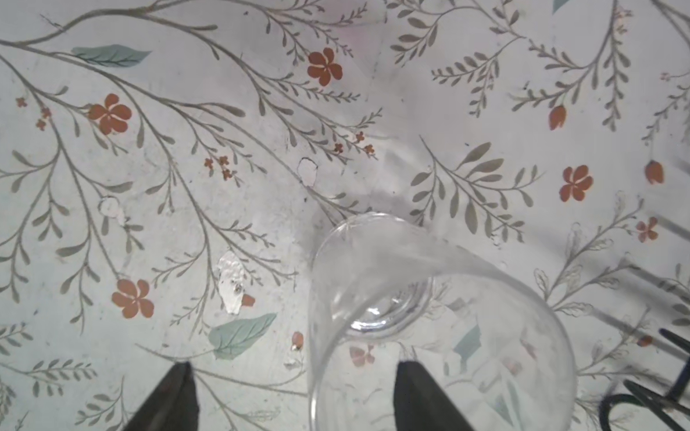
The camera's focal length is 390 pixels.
Give me the range from the camera to the spot at (13, 178).
(1) 148mm (2) 286mm (3) 554mm (4) 76mm

1

Which one is deeper in the image, the spot at (15, 35) or the spot at (629, 93)?
(1) the spot at (629, 93) (2) the spot at (15, 35)

1

the depth at the spot at (629, 427)?
(1) 29mm (2) 57mm (3) 114mm (4) 228mm

4

Depth estimate for the spot at (72, 369), please.
(1) 313mm (2) 174mm

2

What depth would a depth sensor at the camera report for the spot at (638, 167)?
(1) 335mm (2) 191mm

2

